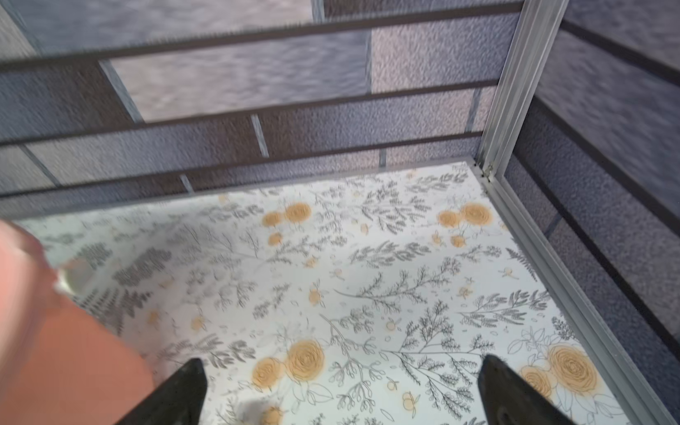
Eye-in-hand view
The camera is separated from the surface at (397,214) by 16 inches.
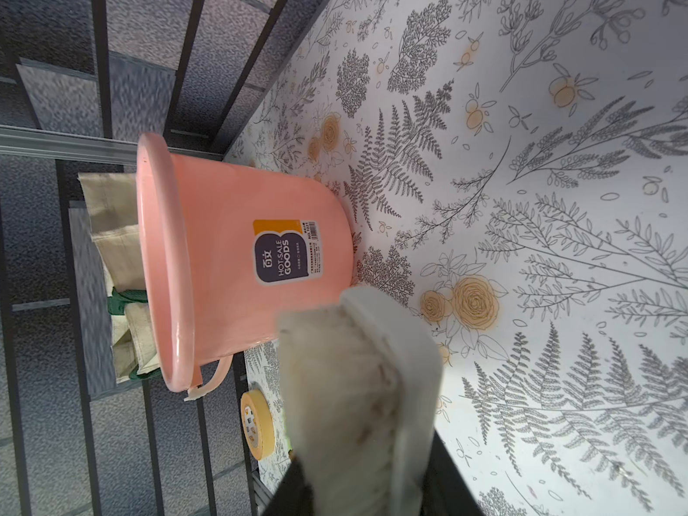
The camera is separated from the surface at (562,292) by 7 inches.
